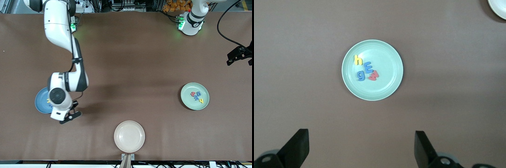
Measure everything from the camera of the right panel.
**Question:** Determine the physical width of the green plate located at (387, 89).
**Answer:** 0.202 meters.

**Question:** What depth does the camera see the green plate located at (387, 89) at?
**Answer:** 0.603 meters.

